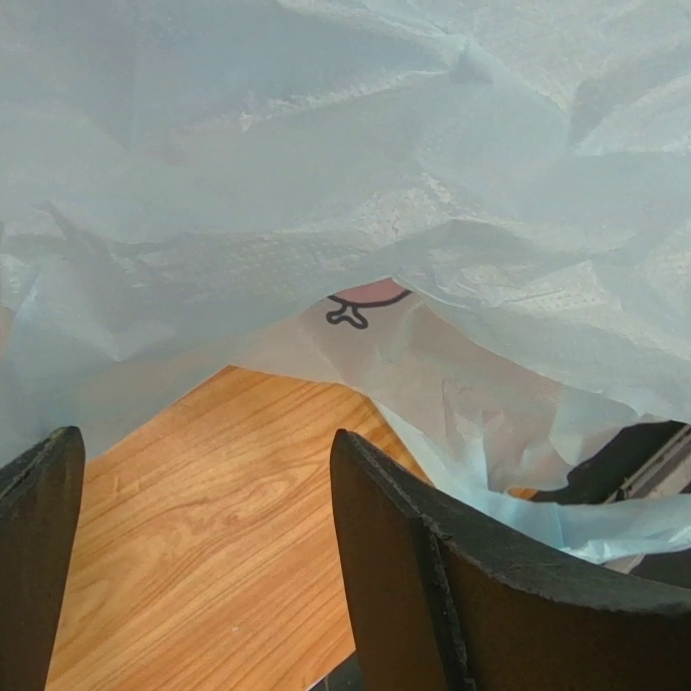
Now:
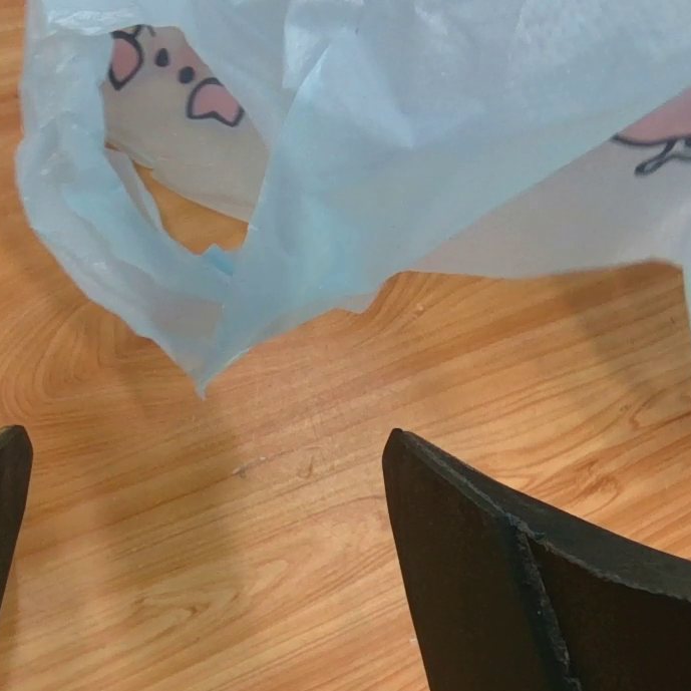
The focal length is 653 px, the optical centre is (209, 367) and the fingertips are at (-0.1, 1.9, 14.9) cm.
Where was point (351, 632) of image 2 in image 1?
[177, 633]
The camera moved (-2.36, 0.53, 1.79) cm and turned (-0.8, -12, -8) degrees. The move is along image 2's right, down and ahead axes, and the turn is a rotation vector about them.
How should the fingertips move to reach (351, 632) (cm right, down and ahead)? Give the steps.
In image 1: (177, 633)
Lens distortion: small
Corrected for the turn = (177, 633) rotated by (0.8, 12, 8) degrees = (278, 626)
Disparity in x = 278 − 351 = -73 px
Pixels from centre = 278 − 209 = 69 px
Depth = (focal length × move right − pixels from centre × move ahead) ÷ disparity = (653 × (-2.36) − 69 × 1.79) ÷ (-73) = (-1541.08 − 123.51) ÷ (-73) = -1664.59 ÷ (-73) = 22.8 cm
Right of the camera = (x − centre x) × depth ÷ focal length = (351 − 209) × 22.8 ÷ 653 = 5.0 cm
Down from the camera = (y − centre y) × depth ÷ focal length = (632 − 367) × 22.8 ÷ 653 = 9.3 cm
Offset = (right, down, depth) − fingertips = (5.0, 9.3, 22.8) − (-0.1, 1.9, 14.9) = (5.1, 7.4, 7.9) cm
Between the fingers? no
